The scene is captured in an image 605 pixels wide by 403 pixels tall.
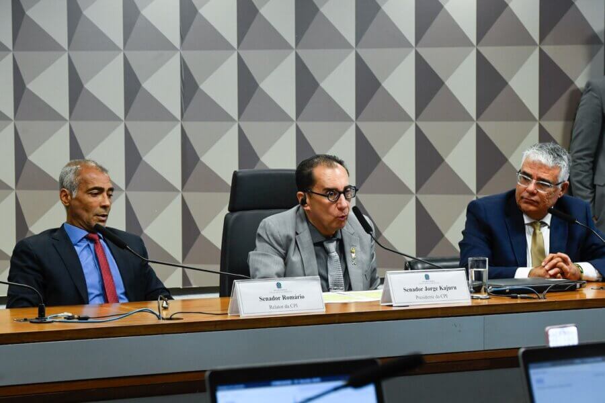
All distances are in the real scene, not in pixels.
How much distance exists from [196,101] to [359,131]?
986 millimetres

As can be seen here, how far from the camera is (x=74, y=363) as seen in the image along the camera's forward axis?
3.32 metres

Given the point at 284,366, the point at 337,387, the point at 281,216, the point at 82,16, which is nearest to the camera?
the point at 337,387

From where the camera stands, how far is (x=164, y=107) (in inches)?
320

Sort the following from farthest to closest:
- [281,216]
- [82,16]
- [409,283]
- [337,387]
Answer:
[82,16]
[281,216]
[409,283]
[337,387]

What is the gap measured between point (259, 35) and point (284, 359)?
15.7ft

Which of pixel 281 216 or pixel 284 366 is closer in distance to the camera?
pixel 284 366

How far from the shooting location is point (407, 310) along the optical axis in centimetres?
388

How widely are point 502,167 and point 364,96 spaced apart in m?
0.95

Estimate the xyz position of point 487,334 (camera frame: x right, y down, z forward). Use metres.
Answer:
(0.52, 0.37, 4.01)

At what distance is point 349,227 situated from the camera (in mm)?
5633

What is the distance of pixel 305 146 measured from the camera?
835cm

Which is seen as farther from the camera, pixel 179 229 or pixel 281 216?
pixel 179 229

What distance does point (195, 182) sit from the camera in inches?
323

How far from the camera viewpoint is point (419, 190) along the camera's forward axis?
27.9ft

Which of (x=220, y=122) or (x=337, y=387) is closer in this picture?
(x=337, y=387)

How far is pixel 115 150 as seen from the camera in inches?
319

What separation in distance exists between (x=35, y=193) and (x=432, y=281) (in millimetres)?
4330

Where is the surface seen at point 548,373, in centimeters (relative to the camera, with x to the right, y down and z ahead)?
(35, 24, 202)

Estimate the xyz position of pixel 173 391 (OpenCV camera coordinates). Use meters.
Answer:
(-0.31, 0.46, 3.44)

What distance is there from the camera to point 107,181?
6117 mm

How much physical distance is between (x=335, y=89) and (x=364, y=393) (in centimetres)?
647

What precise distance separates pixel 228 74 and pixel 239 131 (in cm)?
34
